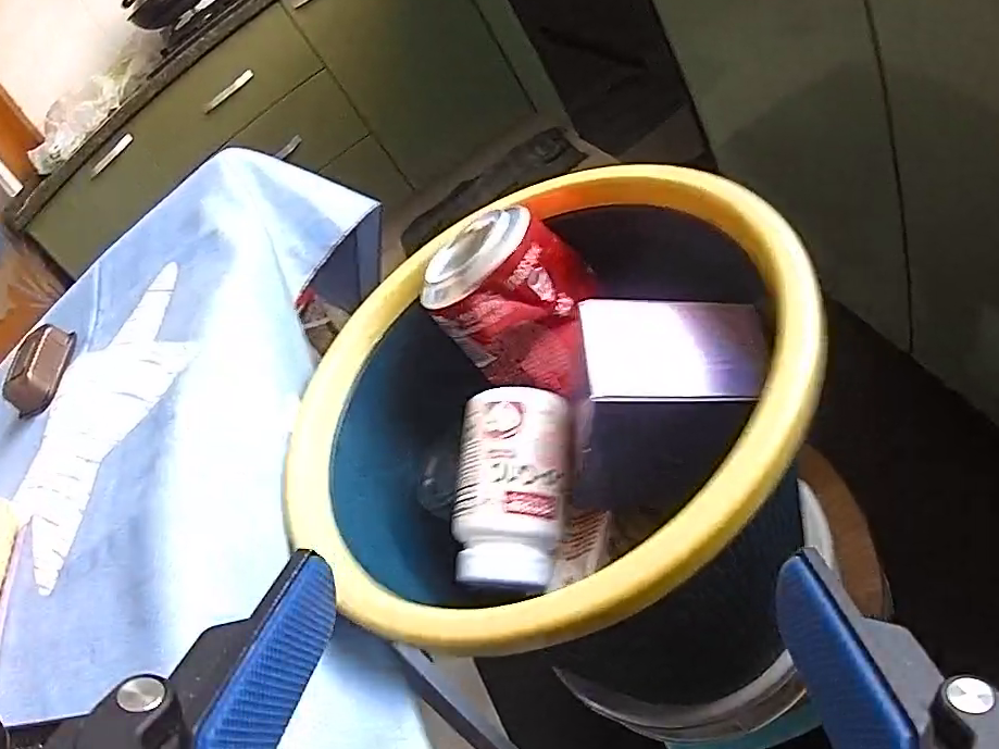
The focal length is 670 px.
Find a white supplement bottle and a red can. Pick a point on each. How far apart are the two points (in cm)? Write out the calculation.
White supplement bottle: at (515, 486), depth ~ 27.1 cm
Red can: at (508, 296), depth ~ 29.2 cm
Gap in the image plane ~ 8.0 cm
Depth gap = 29.2 - 27.1 = 2.1 cm
Distance = sqrt(gap in the image plane**2 + depth gap**2) = sqrt(8.0**2 + 2.1**2) = 8.3 cm
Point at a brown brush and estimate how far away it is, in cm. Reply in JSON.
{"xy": [37, 366], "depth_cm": 38.1}
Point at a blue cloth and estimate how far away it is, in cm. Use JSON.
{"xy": [149, 459], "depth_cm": 24.9}
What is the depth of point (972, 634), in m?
0.613
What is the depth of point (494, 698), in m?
0.846
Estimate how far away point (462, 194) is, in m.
1.741
